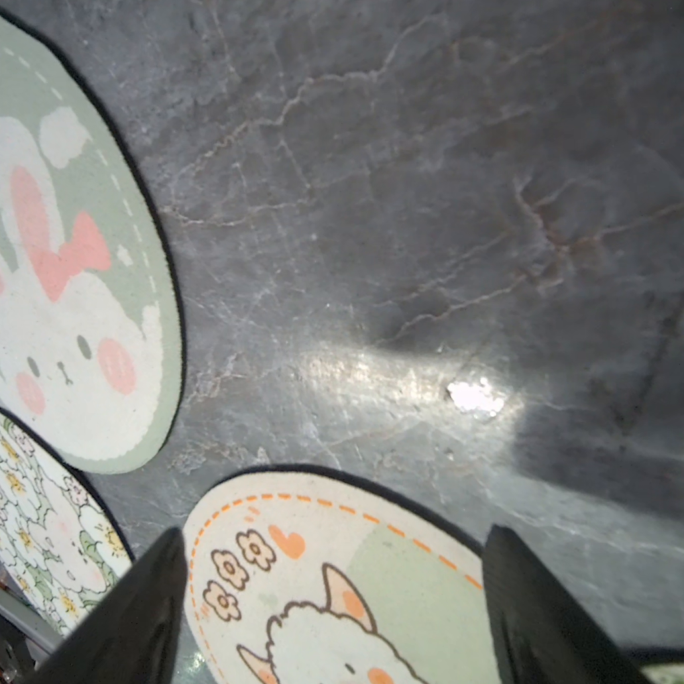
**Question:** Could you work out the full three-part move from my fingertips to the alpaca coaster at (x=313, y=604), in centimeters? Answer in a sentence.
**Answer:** Measured from the fingertips in the gripper frame, the alpaca coaster at (x=313, y=604) lies 0.6 cm left, 7.0 cm down and 3.5 cm forward.

